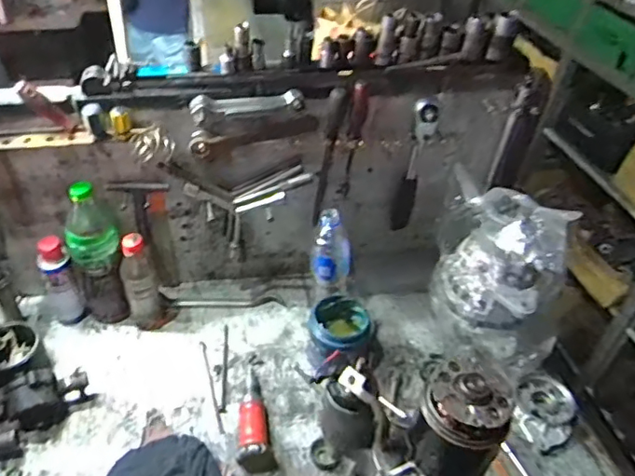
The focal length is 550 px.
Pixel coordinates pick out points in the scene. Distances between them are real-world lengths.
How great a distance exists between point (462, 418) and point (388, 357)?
45.1 centimetres

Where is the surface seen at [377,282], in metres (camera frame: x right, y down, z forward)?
(0.102, 0.081, 1.032)

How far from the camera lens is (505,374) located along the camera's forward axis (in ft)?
2.94

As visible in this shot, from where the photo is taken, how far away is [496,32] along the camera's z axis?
0.81 meters

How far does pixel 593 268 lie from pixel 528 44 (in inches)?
32.58

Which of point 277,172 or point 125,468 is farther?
point 277,172

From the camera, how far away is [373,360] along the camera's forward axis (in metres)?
0.89

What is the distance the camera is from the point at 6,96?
2.293 ft

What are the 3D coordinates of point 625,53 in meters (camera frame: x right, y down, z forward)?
(0.844, -0.519, 1.663)

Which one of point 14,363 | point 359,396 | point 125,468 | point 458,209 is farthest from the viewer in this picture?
point 458,209

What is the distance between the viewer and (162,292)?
0.98 m

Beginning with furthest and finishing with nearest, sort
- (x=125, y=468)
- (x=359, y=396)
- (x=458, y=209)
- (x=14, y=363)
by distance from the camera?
(x=458, y=209), (x=14, y=363), (x=125, y=468), (x=359, y=396)

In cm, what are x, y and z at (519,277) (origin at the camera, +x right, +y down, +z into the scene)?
(28.3, 5.5, 84.2)

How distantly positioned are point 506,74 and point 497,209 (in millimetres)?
201

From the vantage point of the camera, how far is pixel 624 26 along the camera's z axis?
1.62 metres

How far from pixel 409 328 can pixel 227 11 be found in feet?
2.37

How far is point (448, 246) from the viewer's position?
0.94m

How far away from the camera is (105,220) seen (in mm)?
823

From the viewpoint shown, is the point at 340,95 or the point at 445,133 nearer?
the point at 340,95

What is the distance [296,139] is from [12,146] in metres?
0.41

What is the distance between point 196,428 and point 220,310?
0.759 feet

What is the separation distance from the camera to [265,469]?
767 mm

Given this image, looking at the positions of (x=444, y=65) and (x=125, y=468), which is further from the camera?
(x=444, y=65)
